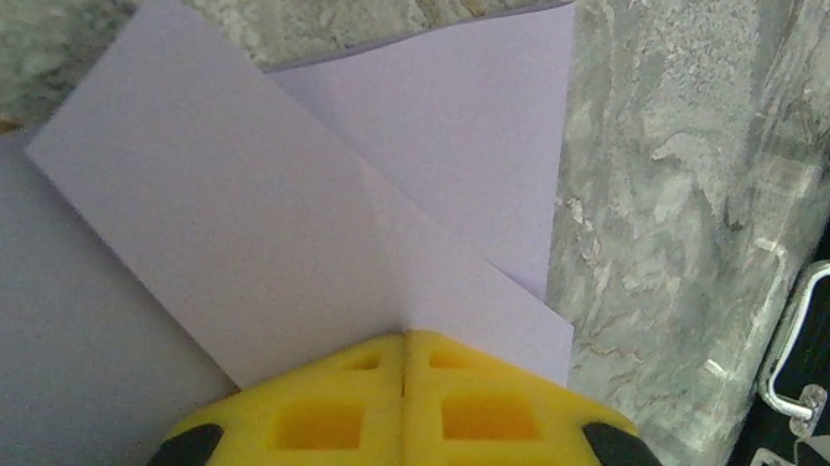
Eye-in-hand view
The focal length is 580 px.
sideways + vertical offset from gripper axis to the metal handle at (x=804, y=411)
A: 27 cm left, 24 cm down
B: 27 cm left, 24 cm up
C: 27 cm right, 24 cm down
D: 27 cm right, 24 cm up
C
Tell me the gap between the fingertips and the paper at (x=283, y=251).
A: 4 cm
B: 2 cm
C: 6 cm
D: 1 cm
A
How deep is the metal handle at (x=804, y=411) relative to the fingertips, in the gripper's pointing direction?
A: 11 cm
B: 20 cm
B
